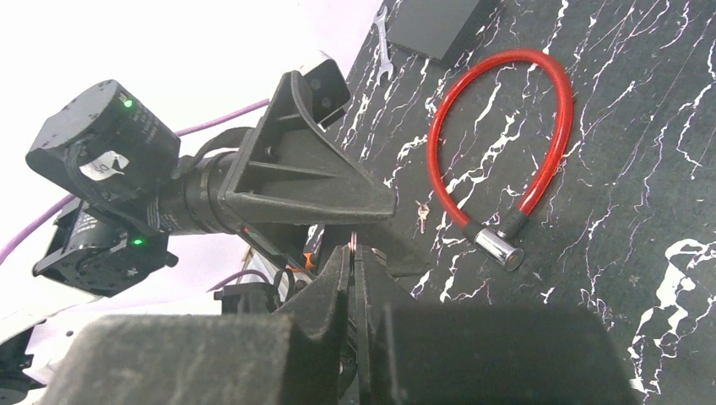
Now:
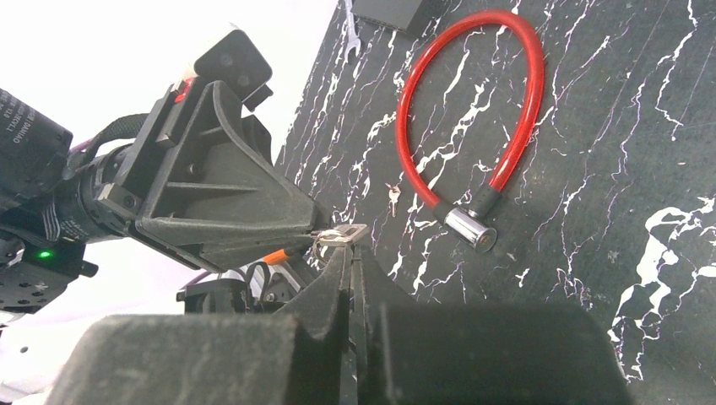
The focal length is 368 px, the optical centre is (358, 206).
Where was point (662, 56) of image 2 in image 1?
[683, 103]
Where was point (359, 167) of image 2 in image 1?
[388, 184]
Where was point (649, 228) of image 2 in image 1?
[669, 256]
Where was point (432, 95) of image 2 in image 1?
[463, 122]
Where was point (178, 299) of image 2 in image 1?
[215, 298]
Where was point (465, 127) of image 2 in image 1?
[495, 154]
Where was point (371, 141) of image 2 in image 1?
[400, 160]
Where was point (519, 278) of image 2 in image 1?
[544, 296]
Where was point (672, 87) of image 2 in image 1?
[692, 131]
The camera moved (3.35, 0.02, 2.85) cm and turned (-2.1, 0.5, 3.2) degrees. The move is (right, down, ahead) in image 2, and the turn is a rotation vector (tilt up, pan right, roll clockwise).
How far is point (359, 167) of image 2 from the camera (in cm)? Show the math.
In image 1: (388, 184)
Lens distortion: small
Corrected for the turn = (388, 184) rotated by (2.1, -0.5, -3.2) degrees = (383, 169)
Parallax in x = 383 - 359 = 24 px
Pixels from centre = 383 - 358 = 25 px
Depth = (focal length × move right - pixels from centre × move ahead) / parallax = (368 × 3.35 - 25 × 2.85) / 24 = (1232.8 - 71.25) / 24 = 1161.55 / 24 = 48.4 cm
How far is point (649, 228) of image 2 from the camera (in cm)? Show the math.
In image 1: (669, 256)
Lens distortion: small
Corrected for the turn = (669, 256) rotated by (2.1, -0.5, -3.2) degrees = (664, 225)
Parallax in x = 664 - 649 = 15 px
Pixels from centre = 664 - 358 = 306 px
Depth = (focal length × move right - pixels from centre × move ahead) / parallax = (368 × 3.35 - 306 × 2.85) / 15 = (1232.8 - 872.1) / 15 = 360.7 / 15 = 24.0 cm
